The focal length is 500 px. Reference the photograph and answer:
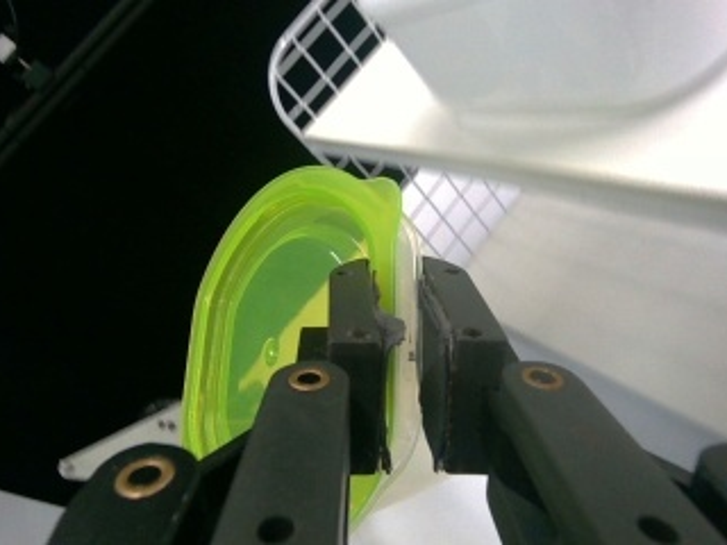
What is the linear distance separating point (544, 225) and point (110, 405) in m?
1.105

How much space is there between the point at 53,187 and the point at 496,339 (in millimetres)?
1108

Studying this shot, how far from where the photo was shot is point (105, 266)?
1.054 meters

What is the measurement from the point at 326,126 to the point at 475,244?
0.194 meters

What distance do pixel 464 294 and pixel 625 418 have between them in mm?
256

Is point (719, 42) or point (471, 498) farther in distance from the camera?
point (471, 498)

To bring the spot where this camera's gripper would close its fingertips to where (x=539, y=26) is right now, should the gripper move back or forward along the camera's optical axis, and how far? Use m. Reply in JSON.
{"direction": "forward", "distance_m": 0.029}

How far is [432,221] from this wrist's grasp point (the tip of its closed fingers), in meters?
0.338

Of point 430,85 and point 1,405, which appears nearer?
point 430,85

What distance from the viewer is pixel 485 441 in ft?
0.265

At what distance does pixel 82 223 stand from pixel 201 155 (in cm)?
28.2

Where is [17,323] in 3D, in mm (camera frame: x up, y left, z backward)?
(-108, 729, -1015)

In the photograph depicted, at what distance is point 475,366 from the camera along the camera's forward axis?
80 mm

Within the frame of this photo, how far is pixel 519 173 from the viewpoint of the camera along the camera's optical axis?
17.3cm

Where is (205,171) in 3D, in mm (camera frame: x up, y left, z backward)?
(223, 348, -1080)

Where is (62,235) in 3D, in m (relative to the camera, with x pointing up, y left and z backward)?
(0.078, 0.622, -1.000)

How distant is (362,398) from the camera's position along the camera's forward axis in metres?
0.082

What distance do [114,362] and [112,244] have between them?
11.05 inches

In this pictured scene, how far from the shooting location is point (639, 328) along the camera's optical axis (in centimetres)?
30.6

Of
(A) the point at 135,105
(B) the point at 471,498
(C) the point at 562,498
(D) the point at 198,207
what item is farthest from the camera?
(D) the point at 198,207

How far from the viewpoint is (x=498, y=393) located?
75mm

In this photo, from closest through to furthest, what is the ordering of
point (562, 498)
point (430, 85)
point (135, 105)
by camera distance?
point (562, 498)
point (430, 85)
point (135, 105)

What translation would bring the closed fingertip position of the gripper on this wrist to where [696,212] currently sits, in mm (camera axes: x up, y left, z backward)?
(21, -77, -12)

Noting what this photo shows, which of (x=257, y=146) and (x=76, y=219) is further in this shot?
(x=257, y=146)

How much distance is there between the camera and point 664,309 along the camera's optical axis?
0.992 ft

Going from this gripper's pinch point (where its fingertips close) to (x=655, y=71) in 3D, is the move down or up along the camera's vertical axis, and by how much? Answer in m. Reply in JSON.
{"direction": "up", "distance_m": 0.061}

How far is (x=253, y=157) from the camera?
1.113 m
